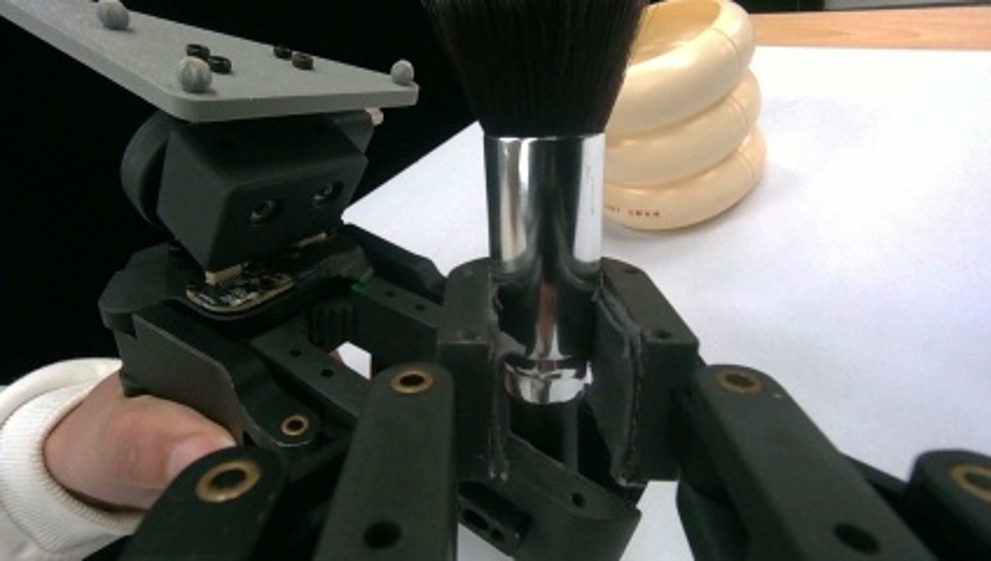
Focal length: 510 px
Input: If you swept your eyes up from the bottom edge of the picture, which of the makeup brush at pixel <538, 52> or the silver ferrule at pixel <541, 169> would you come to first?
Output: the silver ferrule
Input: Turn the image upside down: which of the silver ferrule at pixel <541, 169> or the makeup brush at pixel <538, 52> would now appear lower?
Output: the makeup brush
